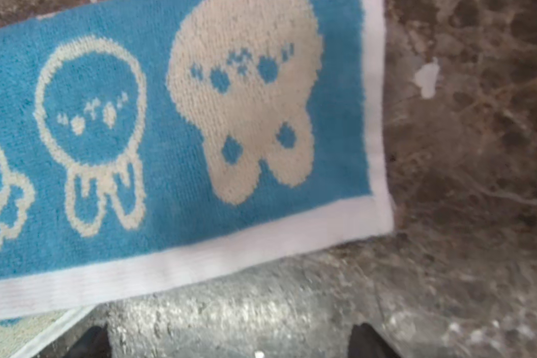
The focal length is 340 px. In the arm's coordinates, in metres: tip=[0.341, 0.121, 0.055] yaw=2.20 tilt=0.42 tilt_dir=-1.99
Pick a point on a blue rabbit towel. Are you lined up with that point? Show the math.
Blue rabbit towel: at (139, 143)
Spot straight below the gripper: (249, 268)
Gap right in the image ≈ -0.037 m
Gap up in the image ≈ 0.049 m
Image right, in the arm's axes = (cos(yaw), sin(yaw)) = (cos(2.20), sin(2.20)) = (-0.589, 0.808)
Image up, in the arm's axes = (-sin(yaw), cos(yaw)) = (-0.808, -0.589)
Move = gap right × image right + gap up × image up = -0.037 × (-0.589, 0.808) + 0.049 × (-0.808, -0.589) = (-0.018, -0.059) m
Goal = tip + move = (0.341, 0.121) + (-0.018, -0.059) = (0.323, 0.062) m
Distance to move = √((-0.018)² + (-0.059)²) = 0.062 m
Lined up (within 0.02 m)? 0.062 ≥ 0.02, so no
